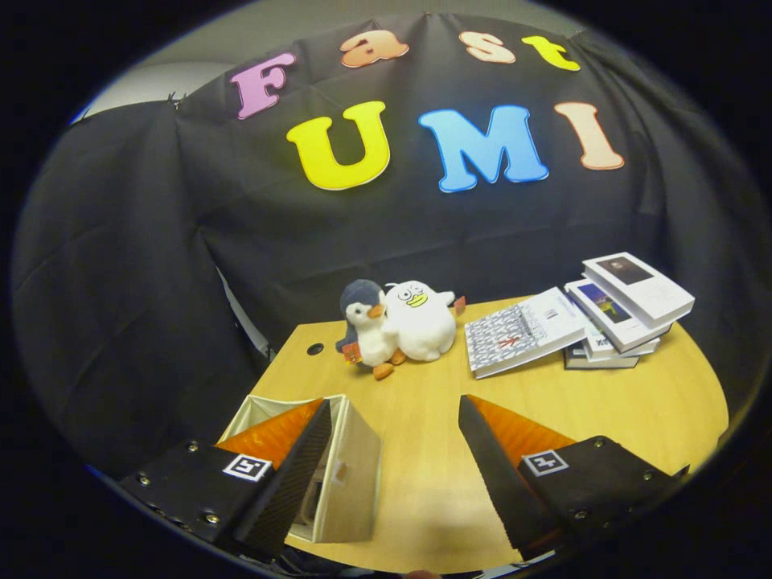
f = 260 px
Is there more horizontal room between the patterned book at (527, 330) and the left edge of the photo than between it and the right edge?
Yes.

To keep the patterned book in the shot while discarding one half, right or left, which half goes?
Left.

